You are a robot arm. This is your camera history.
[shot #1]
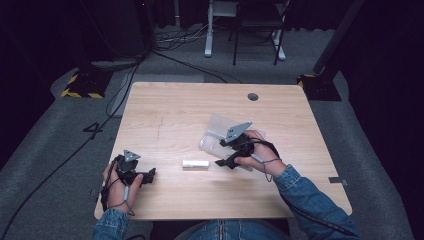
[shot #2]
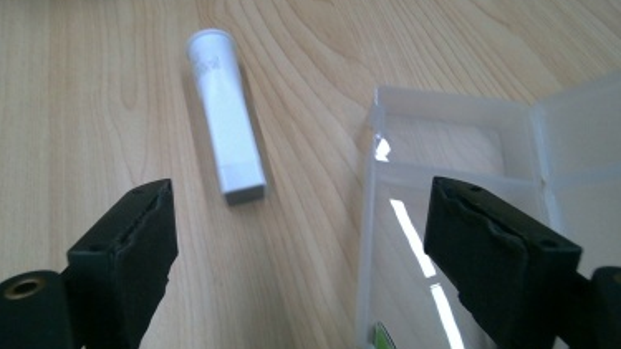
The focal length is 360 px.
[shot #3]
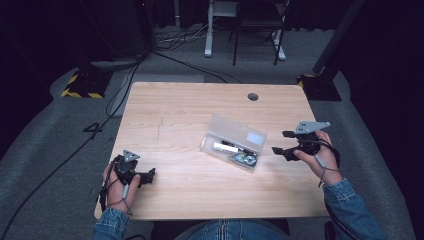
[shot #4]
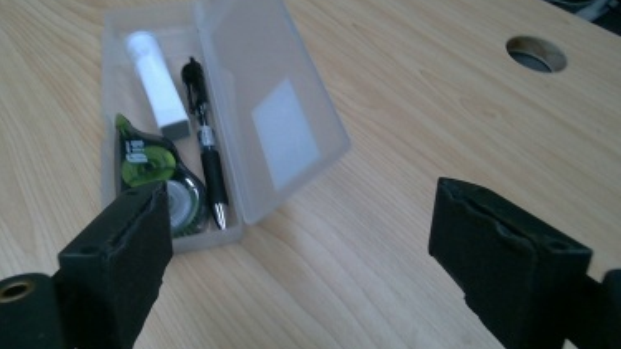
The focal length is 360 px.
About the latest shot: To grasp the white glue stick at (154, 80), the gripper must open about 0.7 inches.
